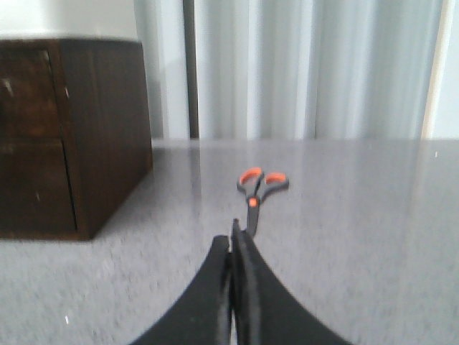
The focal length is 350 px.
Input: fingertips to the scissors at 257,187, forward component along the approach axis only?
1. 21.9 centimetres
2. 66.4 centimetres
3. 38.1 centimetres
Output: 3
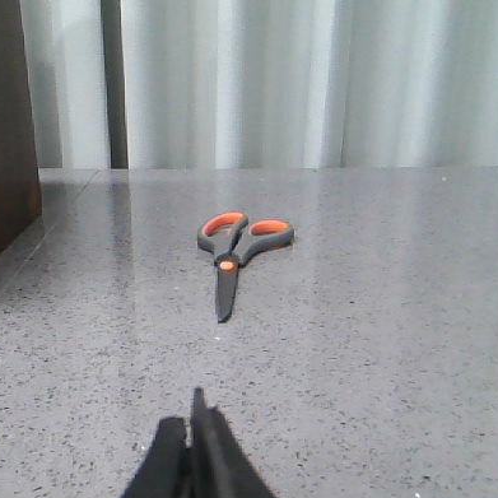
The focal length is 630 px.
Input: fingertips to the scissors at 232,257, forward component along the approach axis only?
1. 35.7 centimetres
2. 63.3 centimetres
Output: 1
